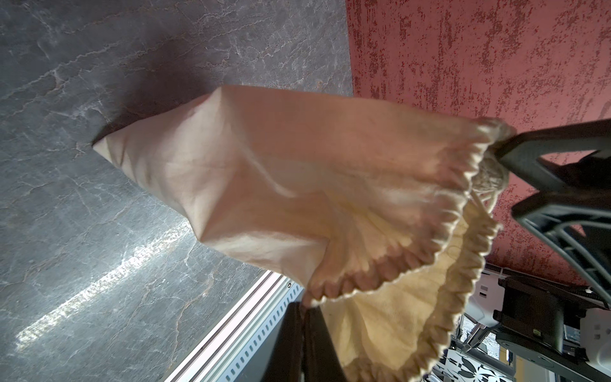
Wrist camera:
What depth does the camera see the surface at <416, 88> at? 53.3cm.
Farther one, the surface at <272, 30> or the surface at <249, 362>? The surface at <249, 362>.
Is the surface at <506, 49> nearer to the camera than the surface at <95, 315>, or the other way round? The surface at <95, 315>.
